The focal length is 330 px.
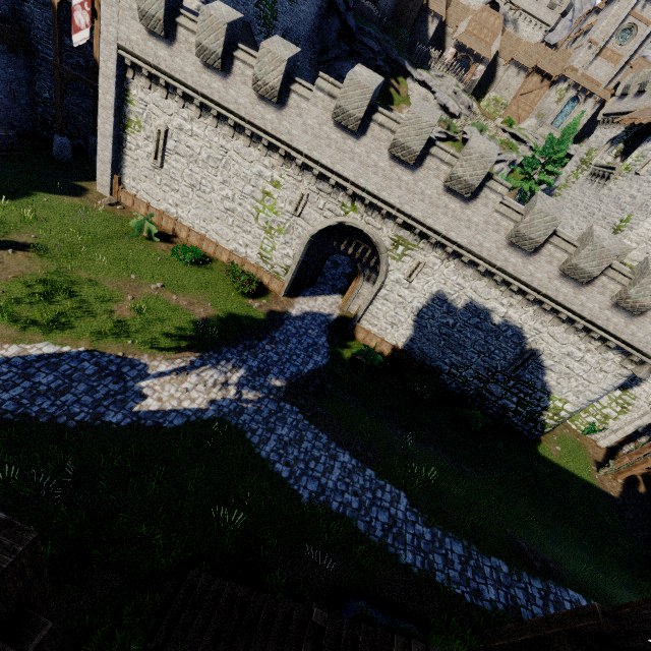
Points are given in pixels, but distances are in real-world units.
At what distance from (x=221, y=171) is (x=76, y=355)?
12106mm

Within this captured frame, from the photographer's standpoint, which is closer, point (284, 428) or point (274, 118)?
point (284, 428)

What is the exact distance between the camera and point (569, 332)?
17594 millimetres

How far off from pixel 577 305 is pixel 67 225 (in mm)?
26810

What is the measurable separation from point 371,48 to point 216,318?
40842 millimetres

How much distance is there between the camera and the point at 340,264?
28.0m

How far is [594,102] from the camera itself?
4184 centimetres

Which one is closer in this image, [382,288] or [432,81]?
[382,288]

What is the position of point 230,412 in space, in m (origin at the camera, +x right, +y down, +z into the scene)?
(-3.98, 3.64, 13.61)

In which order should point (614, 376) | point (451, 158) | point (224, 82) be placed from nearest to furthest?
point (451, 158) → point (224, 82) → point (614, 376)

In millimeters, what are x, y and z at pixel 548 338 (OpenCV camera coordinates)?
(12508, 712, 18234)

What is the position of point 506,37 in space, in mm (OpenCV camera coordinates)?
(26781, -42774, 48281)

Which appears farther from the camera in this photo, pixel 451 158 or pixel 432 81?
pixel 432 81

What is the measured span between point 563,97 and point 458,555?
5550 centimetres

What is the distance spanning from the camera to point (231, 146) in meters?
17.6

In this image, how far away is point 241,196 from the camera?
744 inches

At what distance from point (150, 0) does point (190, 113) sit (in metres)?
4.30

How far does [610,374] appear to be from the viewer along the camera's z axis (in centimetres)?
1834

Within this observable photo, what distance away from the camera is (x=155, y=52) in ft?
52.1

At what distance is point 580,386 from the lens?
1916 cm

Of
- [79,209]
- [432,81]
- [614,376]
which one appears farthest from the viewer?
[432,81]

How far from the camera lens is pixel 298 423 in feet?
47.1

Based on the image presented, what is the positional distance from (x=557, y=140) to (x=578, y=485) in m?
31.3
